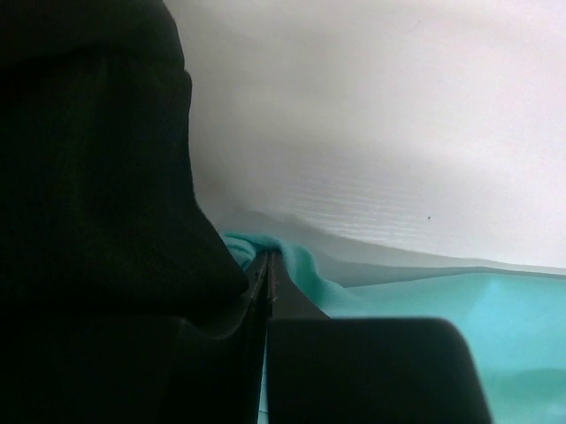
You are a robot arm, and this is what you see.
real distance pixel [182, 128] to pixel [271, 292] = 6.7 centimeters.
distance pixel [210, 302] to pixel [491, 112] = 14.5 centimeters.
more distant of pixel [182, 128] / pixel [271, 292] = Pixel [182, 128].
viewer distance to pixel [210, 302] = 8.9 centimeters.
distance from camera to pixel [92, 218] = 8.2 centimeters.
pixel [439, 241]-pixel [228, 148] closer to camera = Pixel [228, 148].
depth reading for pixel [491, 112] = 15.3 centimeters.
